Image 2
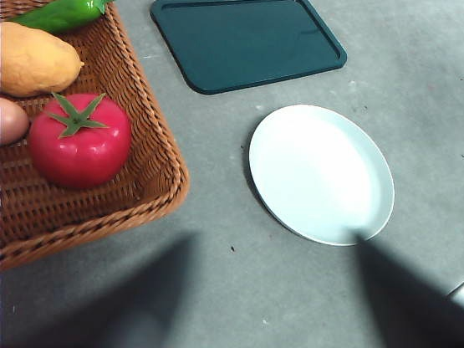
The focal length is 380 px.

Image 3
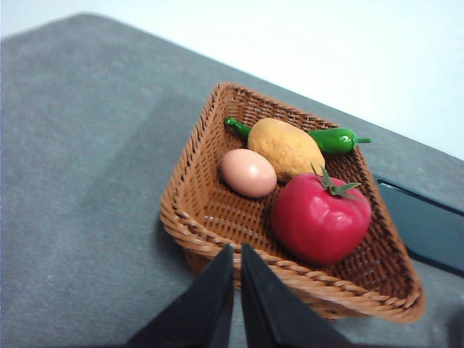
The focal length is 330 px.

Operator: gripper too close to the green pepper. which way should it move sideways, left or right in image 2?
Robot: Right.
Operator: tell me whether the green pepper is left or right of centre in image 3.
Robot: Right.
